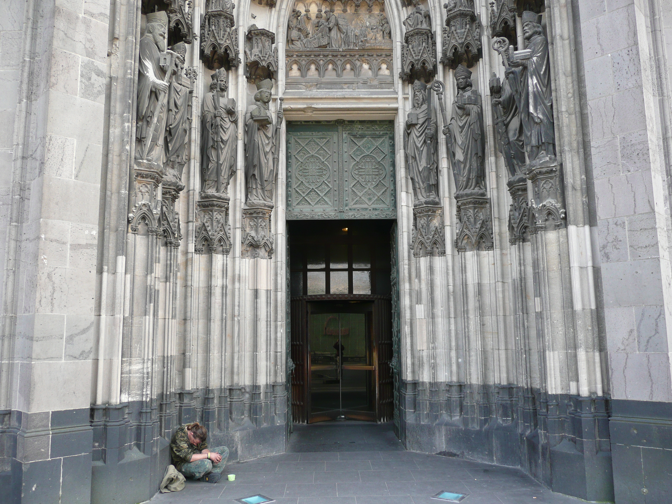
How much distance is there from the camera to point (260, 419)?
8.73 meters

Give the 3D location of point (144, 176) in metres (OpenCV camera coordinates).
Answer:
(-2.50, -0.99, 6.63)

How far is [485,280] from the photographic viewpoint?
8672mm

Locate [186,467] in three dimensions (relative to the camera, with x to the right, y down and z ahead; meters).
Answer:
(-2.08, 3.00, 7.06)

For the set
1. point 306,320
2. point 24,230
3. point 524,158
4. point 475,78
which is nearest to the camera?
point 24,230

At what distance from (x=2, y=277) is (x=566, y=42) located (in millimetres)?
7613

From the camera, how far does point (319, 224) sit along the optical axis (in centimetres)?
1198

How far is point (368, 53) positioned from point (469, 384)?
6631mm

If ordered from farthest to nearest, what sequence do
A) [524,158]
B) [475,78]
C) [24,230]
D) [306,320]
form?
[306,320]
[475,78]
[524,158]
[24,230]

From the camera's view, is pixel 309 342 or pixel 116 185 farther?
pixel 309 342

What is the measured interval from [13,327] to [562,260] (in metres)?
6.74

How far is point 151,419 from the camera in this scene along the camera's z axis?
6.54 m

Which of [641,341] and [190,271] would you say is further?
[190,271]

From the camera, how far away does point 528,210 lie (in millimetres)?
7562

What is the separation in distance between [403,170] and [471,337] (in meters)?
3.32

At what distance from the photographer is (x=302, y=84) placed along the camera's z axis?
10.1 meters

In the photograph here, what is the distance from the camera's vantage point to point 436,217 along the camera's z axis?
30.2 ft

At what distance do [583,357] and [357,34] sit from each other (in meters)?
7.43

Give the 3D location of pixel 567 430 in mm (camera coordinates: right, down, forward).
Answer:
(2943, 2273, 6461)

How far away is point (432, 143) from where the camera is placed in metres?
9.23

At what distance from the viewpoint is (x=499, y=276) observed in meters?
8.55

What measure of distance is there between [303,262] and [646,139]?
25.7ft

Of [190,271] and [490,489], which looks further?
[190,271]
